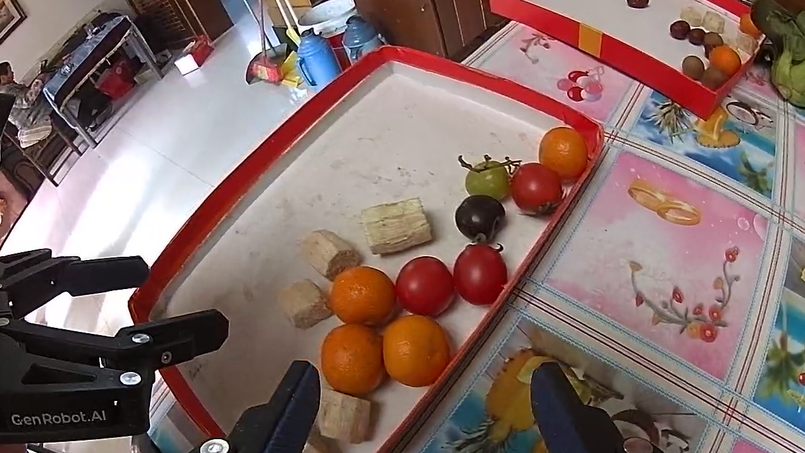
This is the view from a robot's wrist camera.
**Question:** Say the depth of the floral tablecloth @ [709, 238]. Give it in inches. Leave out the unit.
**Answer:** 8.4

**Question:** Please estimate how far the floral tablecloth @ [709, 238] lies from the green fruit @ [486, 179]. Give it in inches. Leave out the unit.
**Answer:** 6.0

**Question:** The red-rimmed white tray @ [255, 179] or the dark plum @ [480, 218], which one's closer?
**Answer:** dark plum

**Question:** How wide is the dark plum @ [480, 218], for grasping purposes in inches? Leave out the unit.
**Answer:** 1.0

